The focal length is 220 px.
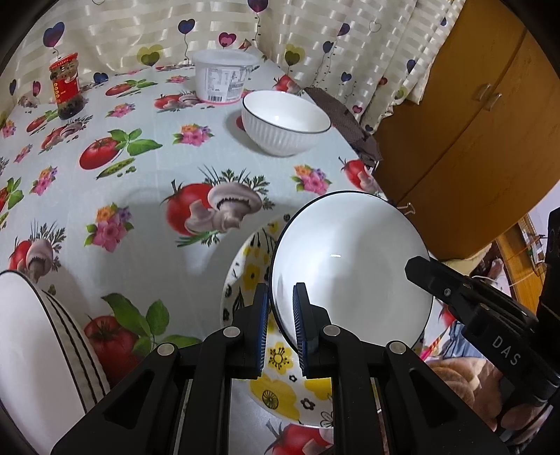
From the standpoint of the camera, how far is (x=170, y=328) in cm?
14.7

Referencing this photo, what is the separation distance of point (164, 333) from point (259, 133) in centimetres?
22.8

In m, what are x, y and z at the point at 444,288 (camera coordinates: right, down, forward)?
(0.108, 0.035, 0.106)

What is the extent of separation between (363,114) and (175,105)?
79.7 centimetres

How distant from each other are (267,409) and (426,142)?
0.990 m

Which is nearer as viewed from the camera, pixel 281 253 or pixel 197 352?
pixel 197 352

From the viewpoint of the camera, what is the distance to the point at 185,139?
255 mm

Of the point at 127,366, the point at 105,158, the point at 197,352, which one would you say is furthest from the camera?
the point at 105,158

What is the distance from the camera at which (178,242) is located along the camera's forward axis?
7.32 inches

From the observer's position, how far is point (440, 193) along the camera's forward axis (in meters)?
0.706

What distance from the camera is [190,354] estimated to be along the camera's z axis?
2.60 inches

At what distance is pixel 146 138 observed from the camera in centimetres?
23.8

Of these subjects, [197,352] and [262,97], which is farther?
[262,97]

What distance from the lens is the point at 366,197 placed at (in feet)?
0.477

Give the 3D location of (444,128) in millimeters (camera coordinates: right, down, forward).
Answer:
(661, -425, 586)

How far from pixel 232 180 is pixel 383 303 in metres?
0.201

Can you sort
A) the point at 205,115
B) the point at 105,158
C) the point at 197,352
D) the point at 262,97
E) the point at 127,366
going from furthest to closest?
the point at 205,115 > the point at 262,97 > the point at 105,158 > the point at 127,366 > the point at 197,352

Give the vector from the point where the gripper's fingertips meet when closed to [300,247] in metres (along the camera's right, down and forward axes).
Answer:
(0.015, -0.026, 0.016)

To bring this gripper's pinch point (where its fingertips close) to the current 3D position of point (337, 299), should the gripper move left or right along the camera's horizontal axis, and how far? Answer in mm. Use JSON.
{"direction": "right", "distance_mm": 47}

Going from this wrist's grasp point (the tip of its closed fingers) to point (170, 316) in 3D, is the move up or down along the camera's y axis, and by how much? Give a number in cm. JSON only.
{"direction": "down", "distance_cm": 3.3}

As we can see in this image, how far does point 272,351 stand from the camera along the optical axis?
153 millimetres

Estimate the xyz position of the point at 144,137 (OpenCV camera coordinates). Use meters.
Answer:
(-0.190, -0.139, 0.239)

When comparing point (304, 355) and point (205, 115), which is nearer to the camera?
point (304, 355)

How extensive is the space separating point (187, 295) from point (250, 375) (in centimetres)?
12.2

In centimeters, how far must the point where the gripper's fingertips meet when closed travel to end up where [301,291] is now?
2.6

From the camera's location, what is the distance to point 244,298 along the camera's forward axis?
0.137 meters

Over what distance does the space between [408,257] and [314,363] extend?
0.400 feet
